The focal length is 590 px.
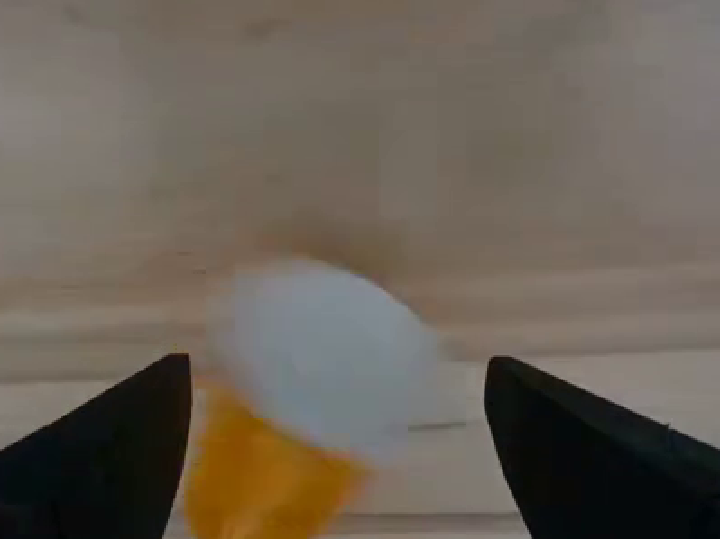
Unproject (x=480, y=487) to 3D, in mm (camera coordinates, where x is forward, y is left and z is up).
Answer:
(181, -36, -67)

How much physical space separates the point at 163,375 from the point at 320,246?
0.057 m

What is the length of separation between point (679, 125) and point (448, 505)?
0.124 metres

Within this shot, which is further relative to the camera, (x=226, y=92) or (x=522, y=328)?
(x=522, y=328)

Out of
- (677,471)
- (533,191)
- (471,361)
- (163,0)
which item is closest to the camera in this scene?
(677,471)

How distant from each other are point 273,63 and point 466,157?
0.148ft

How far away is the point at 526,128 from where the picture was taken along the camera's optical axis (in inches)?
4.97

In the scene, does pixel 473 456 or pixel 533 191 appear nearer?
pixel 533 191

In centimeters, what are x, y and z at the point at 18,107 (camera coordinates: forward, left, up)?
(11.9, 7.4, 3.5)

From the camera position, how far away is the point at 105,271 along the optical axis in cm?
13.9

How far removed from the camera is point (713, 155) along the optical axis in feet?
0.430

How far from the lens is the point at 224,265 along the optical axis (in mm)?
140

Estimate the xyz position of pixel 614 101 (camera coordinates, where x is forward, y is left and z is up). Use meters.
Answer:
(0.124, -0.051, 0.034)

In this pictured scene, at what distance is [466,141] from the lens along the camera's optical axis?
0.127 m

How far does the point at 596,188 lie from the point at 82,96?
0.112 metres

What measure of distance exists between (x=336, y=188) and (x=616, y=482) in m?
0.081

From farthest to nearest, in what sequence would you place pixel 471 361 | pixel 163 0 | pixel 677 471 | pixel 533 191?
1. pixel 471 361
2. pixel 533 191
3. pixel 163 0
4. pixel 677 471

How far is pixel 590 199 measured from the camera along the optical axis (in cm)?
13.5

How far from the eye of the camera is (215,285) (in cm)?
14.3

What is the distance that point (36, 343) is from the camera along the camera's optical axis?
0.492 feet

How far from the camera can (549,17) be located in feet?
0.380

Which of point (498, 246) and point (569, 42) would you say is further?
point (498, 246)
